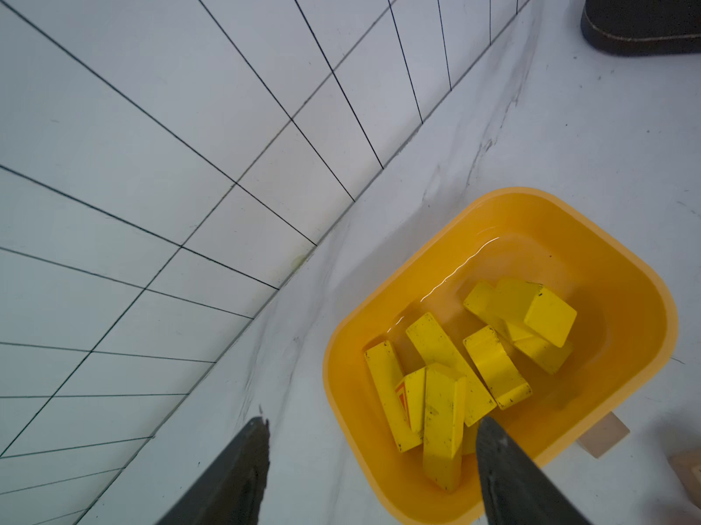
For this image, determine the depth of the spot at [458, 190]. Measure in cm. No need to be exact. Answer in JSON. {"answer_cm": 33}
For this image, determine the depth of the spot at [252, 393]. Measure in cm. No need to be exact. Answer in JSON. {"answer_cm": 35}
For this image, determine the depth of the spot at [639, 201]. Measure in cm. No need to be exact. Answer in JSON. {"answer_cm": 25}
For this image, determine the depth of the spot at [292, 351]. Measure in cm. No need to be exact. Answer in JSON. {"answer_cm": 35}
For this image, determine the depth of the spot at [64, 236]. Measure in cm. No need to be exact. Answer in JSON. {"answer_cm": 23}
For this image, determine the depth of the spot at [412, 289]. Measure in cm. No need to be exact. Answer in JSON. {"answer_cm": 30}
